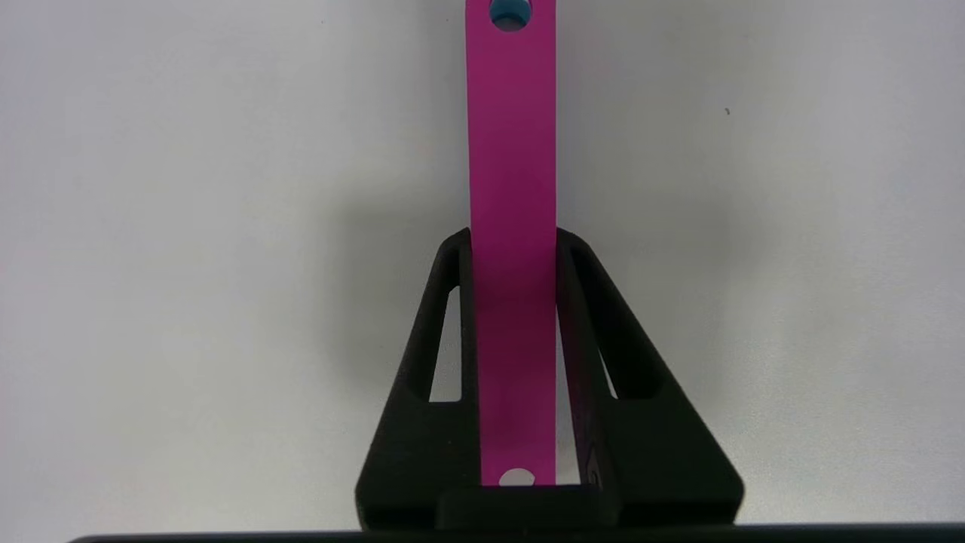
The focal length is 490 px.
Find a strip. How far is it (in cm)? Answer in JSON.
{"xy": [510, 151], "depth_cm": 10.4}
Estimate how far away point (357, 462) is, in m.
0.14
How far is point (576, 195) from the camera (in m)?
0.12
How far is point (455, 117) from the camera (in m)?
0.12
